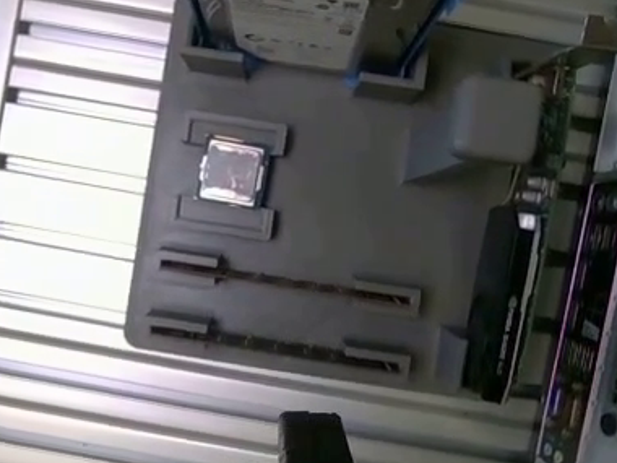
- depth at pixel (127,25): 364 millimeters
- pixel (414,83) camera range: 329 millimeters
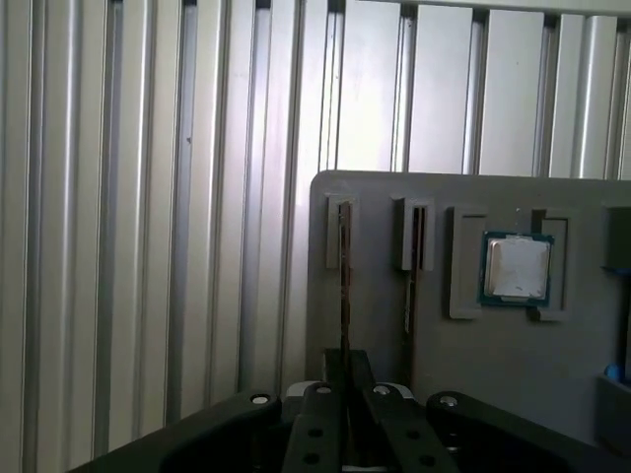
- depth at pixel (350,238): 201 millimeters
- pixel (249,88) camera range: 207 millimeters
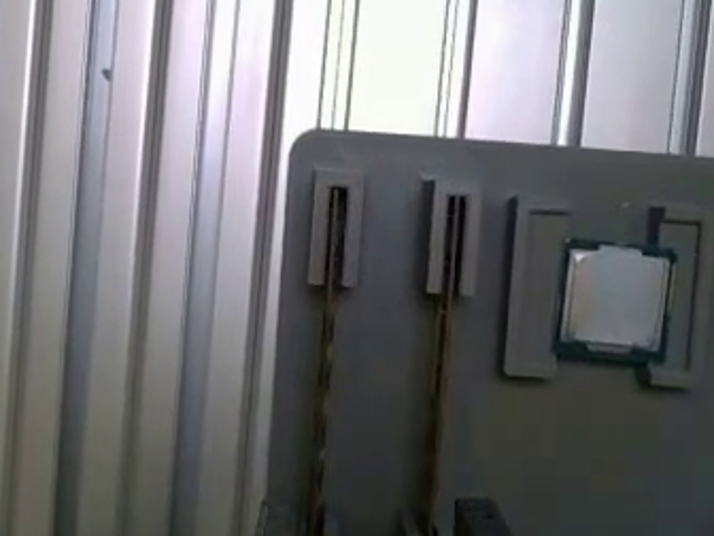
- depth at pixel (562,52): 281 millimeters
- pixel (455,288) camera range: 270 millimeters
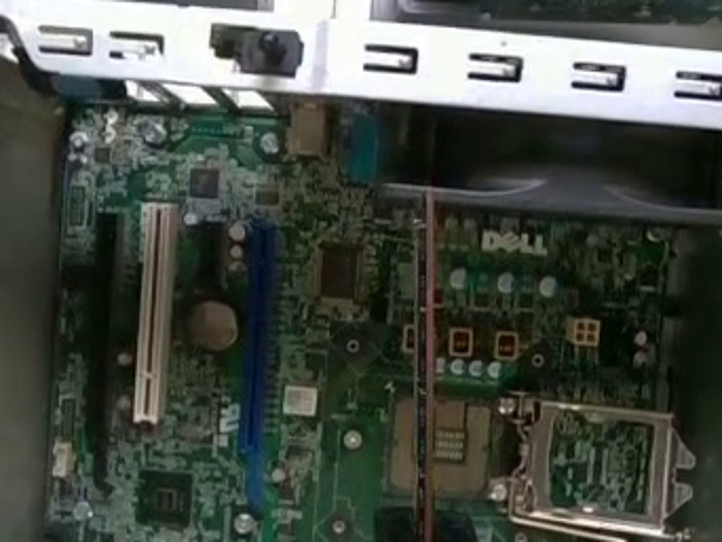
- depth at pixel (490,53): 176 millimeters
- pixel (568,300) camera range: 334 millimeters
